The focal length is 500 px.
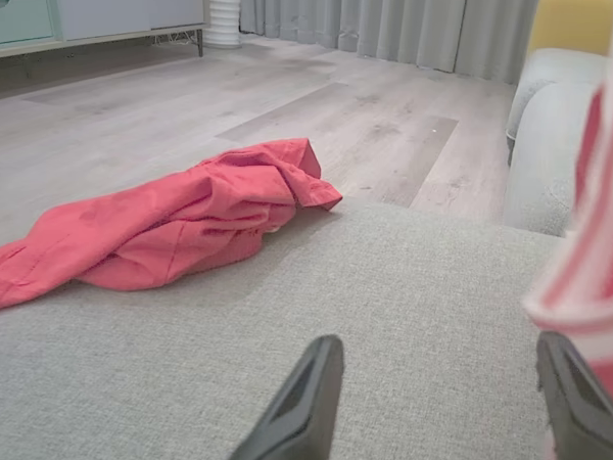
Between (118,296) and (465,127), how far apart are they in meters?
2.190

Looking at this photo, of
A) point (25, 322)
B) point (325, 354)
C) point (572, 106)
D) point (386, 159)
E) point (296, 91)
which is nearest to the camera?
point (325, 354)

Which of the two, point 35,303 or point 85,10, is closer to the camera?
point 35,303

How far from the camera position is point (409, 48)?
12.374 ft

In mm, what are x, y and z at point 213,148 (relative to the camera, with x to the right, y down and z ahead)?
(-284, -253, 1781)

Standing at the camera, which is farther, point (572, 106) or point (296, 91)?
point (296, 91)

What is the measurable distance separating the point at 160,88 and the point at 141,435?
2336mm

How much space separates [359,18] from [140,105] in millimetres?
2233

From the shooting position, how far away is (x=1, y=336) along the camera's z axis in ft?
1.075

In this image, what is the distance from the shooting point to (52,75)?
2471mm

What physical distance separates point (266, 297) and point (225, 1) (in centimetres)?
334.7

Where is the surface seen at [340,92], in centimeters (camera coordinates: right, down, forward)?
(18.5, -69.4, 270.3)

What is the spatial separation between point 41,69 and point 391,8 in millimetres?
2250

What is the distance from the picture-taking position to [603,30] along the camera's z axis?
2398mm

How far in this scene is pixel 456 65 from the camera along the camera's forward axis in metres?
3.690

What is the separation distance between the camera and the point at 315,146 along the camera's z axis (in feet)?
6.120

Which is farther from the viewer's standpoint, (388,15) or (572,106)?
(388,15)

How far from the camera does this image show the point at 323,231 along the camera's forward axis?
44.1 cm

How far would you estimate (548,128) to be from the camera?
3.354ft

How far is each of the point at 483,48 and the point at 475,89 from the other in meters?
0.596

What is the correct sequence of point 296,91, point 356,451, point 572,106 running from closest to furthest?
1. point 356,451
2. point 572,106
3. point 296,91

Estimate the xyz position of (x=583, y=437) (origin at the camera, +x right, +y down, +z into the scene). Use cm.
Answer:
(4.1, 3.1, 6.5)

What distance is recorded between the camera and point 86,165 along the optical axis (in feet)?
5.235
